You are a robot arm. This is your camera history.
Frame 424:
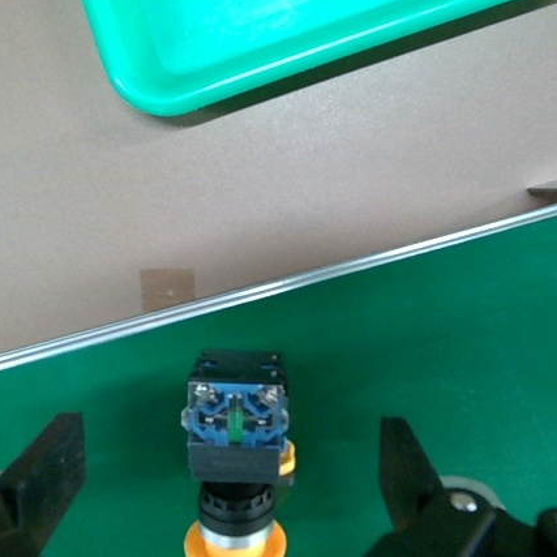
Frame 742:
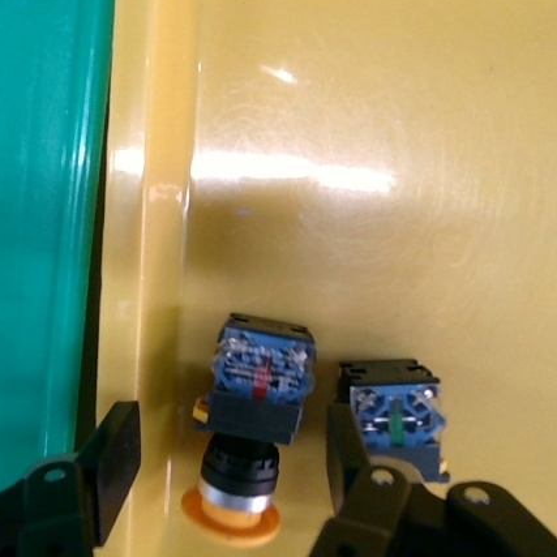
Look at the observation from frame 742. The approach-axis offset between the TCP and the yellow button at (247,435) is 0.016 metres.
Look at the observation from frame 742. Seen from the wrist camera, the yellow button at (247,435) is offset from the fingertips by 0.003 metres to the right.
